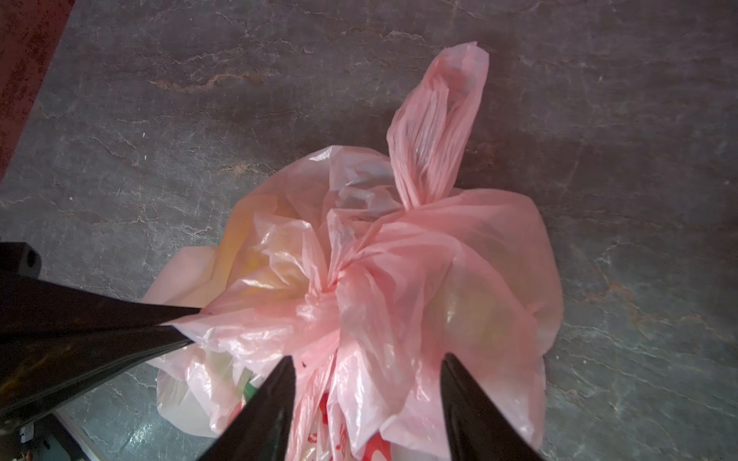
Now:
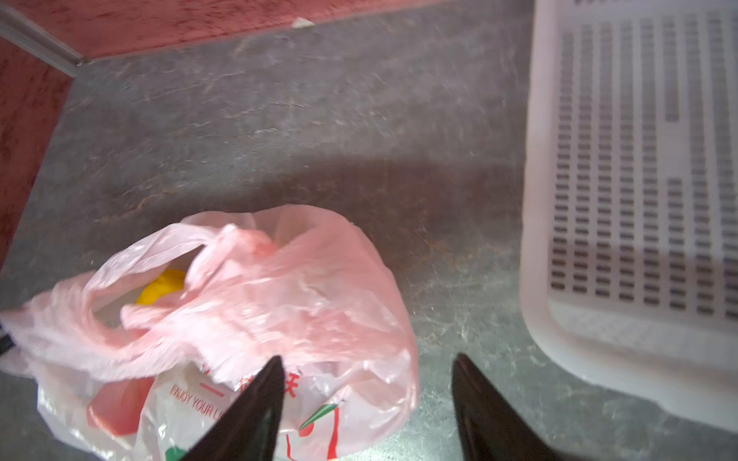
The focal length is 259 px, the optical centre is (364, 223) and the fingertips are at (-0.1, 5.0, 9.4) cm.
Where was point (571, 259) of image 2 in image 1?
out of view
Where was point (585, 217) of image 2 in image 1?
out of view
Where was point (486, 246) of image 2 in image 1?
[695, 319]
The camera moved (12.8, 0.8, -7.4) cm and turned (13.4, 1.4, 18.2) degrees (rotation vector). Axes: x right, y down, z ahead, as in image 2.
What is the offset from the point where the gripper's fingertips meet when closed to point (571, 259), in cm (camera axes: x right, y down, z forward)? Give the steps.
Match in image 1: out of view, so can't triangulate
Depth ≈ 22.5 cm
Right of the camera ≈ 18.0 cm
Down from the camera ≈ 2.9 cm
From the fingertips = (right, down, depth) - fingertips = (18.0, 2.9, 22.5) - (-0.1, 5.0, 9.4) = (18.1, -2.1, 13.1) cm
Between the fingers? no
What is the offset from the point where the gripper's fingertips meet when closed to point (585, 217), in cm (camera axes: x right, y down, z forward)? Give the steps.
Match in image 1: out of view, so can't triangulate
Depth ≈ 23.1 cm
Right of the camera = (x - centre x) * depth / focal length = (585 - 364) * 23.1 / 259 = 19.7 cm
Down from the camera = (y - centre y) * depth / focal length = (217 - 223) * 23.1 / 259 = -0.5 cm
From the fingertips = (right, down, depth) - fingertips = (19.7, -0.5, 23.1) - (-0.1, 5.0, 9.4) = (19.8, -5.5, 13.7) cm
Between the fingers? no
